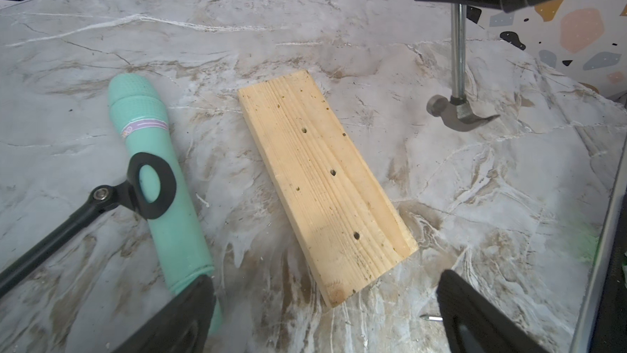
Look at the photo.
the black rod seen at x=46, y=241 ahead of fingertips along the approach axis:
6cm
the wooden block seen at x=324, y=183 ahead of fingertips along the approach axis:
10cm
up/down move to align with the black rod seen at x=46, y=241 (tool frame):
4cm down
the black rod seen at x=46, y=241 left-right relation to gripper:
left
